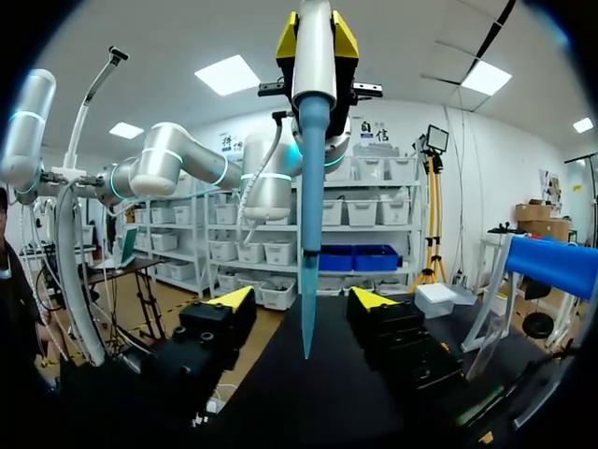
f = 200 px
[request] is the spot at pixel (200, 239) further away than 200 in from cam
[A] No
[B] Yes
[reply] A
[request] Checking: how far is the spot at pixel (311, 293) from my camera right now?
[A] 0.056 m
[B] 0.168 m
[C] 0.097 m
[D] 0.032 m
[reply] C
